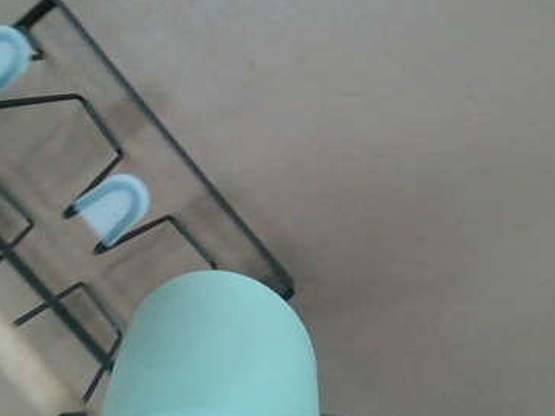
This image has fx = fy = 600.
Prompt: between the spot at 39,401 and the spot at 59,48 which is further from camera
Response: The spot at 59,48.

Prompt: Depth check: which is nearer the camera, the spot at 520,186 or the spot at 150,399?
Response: The spot at 150,399.

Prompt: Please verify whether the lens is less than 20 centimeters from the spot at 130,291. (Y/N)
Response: N.

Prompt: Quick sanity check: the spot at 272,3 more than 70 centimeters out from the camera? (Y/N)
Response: N.

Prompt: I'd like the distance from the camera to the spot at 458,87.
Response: 35.4 centimeters.

